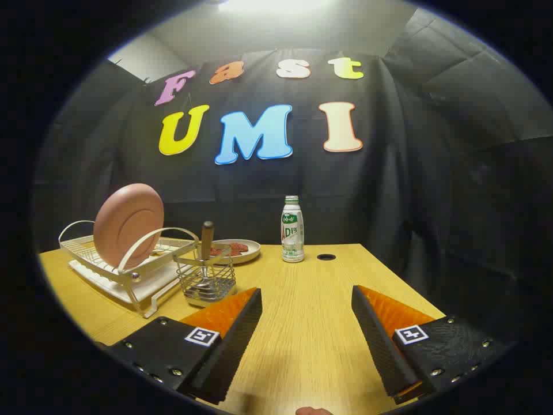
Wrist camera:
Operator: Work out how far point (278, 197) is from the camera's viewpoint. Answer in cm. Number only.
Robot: 72
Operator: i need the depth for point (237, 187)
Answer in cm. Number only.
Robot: 75
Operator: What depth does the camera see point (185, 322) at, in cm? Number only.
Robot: 8
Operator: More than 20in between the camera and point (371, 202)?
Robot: Yes
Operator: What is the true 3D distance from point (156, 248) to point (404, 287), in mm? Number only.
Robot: 713
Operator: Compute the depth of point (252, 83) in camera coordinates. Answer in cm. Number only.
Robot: 76
